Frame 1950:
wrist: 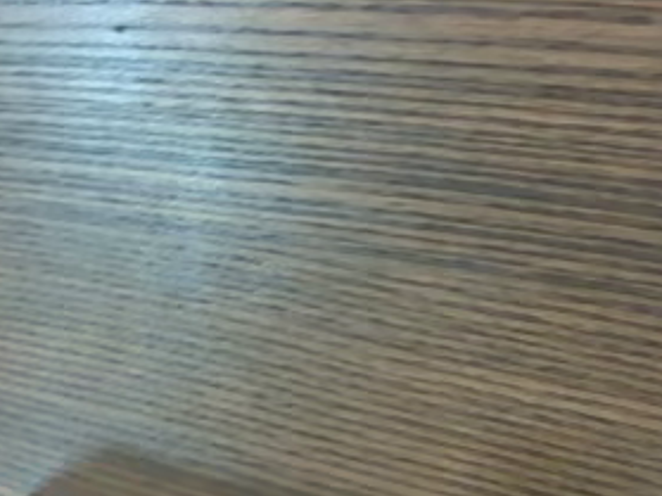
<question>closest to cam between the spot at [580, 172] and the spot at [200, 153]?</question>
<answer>It's the spot at [580, 172].</answer>
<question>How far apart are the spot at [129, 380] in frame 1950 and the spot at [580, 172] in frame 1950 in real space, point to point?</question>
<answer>About 90 mm, straight-line.</answer>
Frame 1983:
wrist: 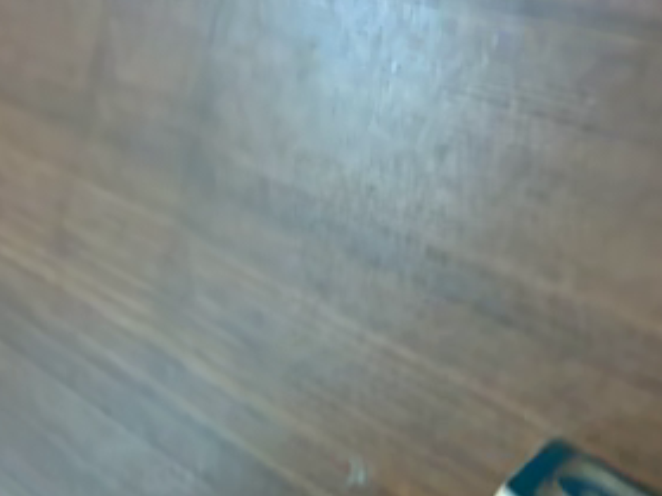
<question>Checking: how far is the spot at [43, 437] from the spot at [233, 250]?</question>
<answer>Close to 89 mm.</answer>
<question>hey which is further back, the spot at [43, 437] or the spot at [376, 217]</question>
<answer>The spot at [43, 437].</answer>
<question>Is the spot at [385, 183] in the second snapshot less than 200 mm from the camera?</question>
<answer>yes</answer>
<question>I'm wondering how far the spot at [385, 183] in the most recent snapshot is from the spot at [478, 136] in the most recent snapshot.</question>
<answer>Estimated: 20 mm.</answer>
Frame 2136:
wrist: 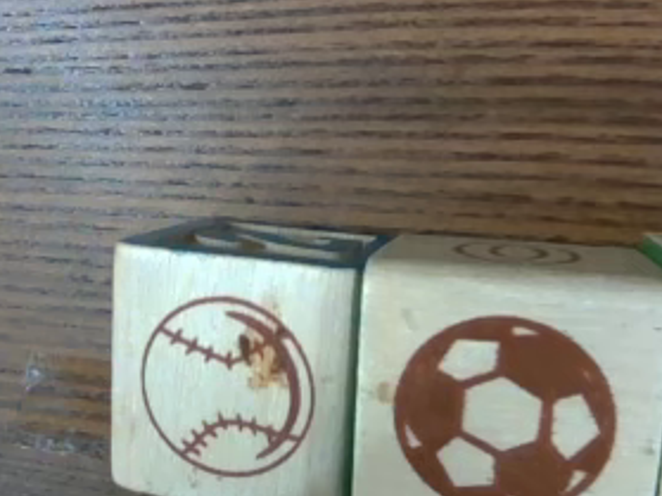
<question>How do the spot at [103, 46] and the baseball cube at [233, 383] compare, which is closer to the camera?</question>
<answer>the baseball cube at [233, 383]</answer>
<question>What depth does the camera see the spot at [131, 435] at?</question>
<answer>Around 89 mm.</answer>
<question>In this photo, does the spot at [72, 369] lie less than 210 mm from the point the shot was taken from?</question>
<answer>yes</answer>
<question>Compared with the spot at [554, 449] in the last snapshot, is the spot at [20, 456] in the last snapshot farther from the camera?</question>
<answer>yes</answer>
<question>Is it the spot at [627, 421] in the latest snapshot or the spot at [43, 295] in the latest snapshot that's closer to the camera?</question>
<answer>The spot at [627, 421] in the latest snapshot, it seems.</answer>
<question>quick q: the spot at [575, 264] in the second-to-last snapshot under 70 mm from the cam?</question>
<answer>no</answer>
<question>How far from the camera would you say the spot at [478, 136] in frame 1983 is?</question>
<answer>140 mm, roughly.</answer>
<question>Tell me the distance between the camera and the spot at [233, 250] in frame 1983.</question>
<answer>Its depth is about 171 mm.</answer>
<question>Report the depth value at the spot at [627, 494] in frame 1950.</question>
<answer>Looks like 118 mm.</answer>
